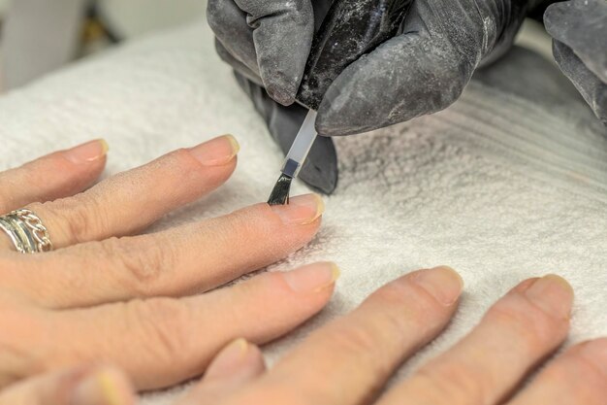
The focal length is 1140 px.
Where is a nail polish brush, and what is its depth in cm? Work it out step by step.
Location: (294, 160)
Opposite edges: (274, 204), (315, 112)
Span in pixels = sqrt((315 - 274)**2 + (204 - 112)**2) = 101 px
True span ~ 2.4 cm
Distance = focal length * true span / span in pixels = 1140 * 2.4 / 101 = 27.1 cm
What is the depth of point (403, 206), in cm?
28.5
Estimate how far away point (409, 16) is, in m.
0.266
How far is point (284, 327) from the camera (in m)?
0.239
